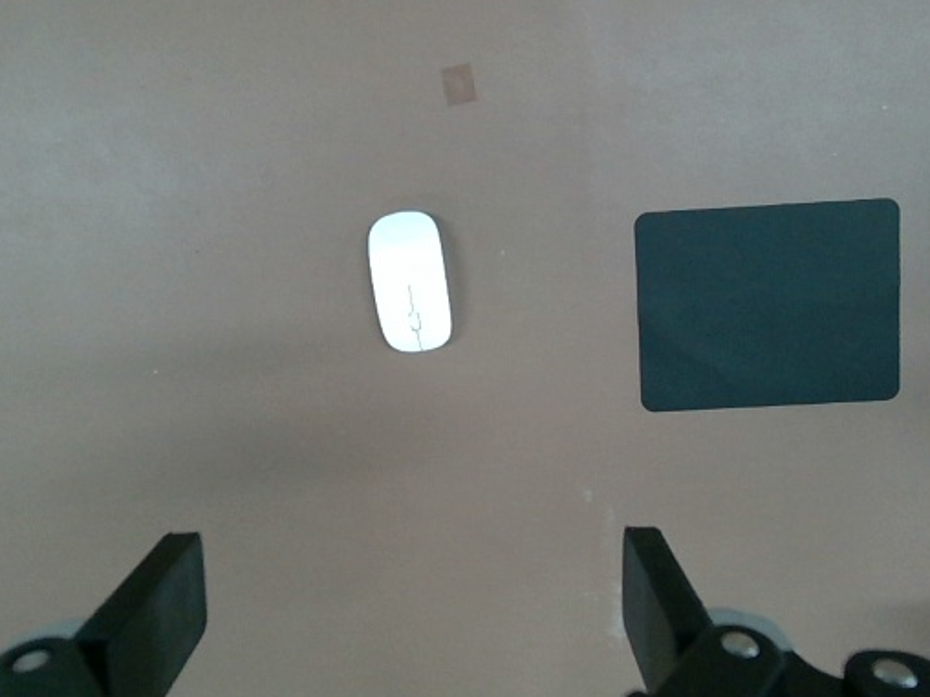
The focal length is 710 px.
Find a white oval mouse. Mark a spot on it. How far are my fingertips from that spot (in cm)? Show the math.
Where the fingertips would meet: at (417, 543), depth ≈ 16.4 cm
White oval mouse: at (409, 277), depth ≈ 56.0 cm
Forward = object depth - fingertip depth = 56.0 - 16.4 = 39.6 cm
Right of the fingertips ≈ -3.1 cm
Down from the fingertips ≈ -6.1 cm
Straight-line distance = √(forward² + right² + down²) = √(39.6² + (-3.1)² + (-6.1)²) = 40.2 cm
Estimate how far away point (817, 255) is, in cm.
55.8
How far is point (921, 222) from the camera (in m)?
0.551
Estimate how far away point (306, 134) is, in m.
0.566
